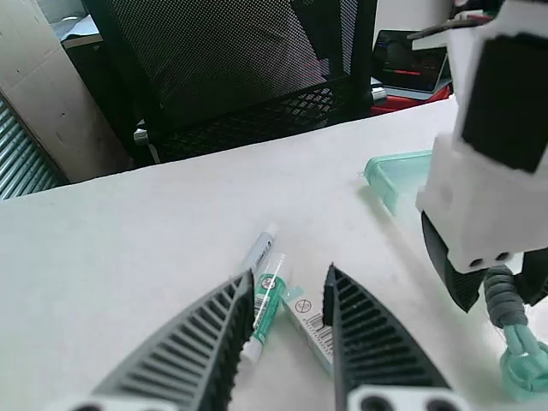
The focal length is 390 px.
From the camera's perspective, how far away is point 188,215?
0.354 metres

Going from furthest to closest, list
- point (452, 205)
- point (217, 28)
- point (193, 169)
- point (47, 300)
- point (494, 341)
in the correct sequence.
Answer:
point (217, 28) > point (193, 169) > point (47, 300) > point (494, 341) > point (452, 205)

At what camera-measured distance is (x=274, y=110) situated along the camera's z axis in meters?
0.767

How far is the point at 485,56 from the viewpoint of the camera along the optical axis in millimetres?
111

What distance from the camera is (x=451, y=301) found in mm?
238

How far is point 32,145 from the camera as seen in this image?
948 mm

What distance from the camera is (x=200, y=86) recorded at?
2.337 feet

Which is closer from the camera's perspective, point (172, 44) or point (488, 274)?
point (488, 274)

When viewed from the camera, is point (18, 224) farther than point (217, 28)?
No

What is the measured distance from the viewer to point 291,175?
1.255ft

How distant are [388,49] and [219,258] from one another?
126.8 centimetres

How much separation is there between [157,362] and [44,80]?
3.860 feet

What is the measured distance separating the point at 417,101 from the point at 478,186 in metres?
1.197

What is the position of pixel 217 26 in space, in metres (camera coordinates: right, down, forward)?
(-0.095, -0.298, 0.648)

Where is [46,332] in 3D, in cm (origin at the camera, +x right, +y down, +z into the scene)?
(-16.0, 8.9, 27.1)

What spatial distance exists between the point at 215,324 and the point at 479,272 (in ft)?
0.452

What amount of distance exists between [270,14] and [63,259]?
51.5 centimetres

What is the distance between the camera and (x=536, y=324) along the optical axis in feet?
0.718

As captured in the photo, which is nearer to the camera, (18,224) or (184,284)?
(184,284)

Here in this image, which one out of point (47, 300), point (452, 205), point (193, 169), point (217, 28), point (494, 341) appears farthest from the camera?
point (217, 28)

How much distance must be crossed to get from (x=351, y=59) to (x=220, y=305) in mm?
698

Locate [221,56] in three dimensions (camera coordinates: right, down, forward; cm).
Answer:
(-9.4, -26.3, 68.3)

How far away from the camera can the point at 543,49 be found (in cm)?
9.5
